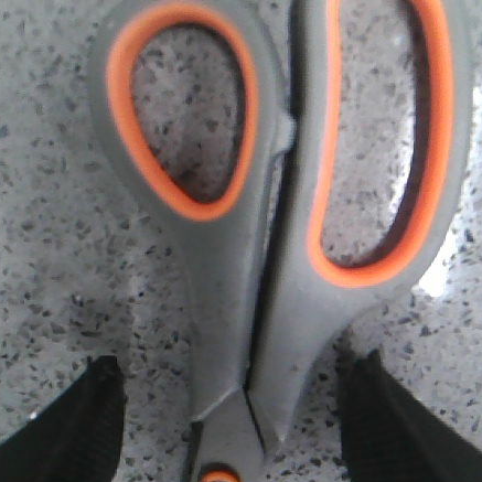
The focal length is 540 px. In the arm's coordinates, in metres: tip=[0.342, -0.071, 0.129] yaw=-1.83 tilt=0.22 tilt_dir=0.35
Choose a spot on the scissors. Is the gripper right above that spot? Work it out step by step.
Scissors: pixel (267, 308)
Spot straight below the gripper: (237, 390)
Offset right in the picture: about 0.005 m
Offset up in the picture: about 0.019 m
Picture right, in the arm's axes = (cos(yaw), sin(yaw)) = (cos(-1.83), sin(-1.83)) = (-0.256, -0.967)
Picture up, in the arm's axes = (-sin(yaw), cos(yaw)) = (0.967, -0.256)
Move = offset right * picture right + offset up * picture up = 0.005 * (-0.256, -0.967) + 0.019 * (0.967, -0.256) = (0.017, -0.010) m
New position = tip + move = (0.342, -0.071) + (0.017, -0.010) = (0.359, -0.081) m
Distance to move = sqrt(0.017^2 + (-0.010)^2) = 0.01972 m
Lined up (within 0.02 m)? 0.01972 < 0.02, so yes
